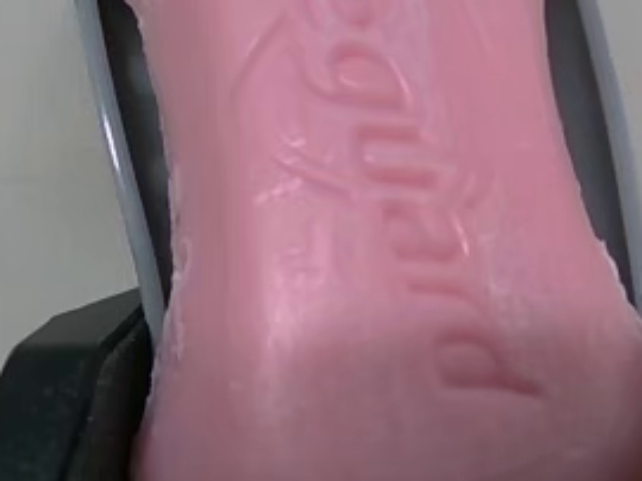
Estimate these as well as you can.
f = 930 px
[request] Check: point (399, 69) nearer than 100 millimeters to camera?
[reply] Yes
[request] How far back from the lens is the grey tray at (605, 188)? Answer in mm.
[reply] 89 millimeters
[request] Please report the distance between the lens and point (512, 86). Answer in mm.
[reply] 76 millimeters
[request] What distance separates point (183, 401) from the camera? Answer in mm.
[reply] 71 millimeters
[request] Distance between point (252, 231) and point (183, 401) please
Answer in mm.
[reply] 14 millimeters
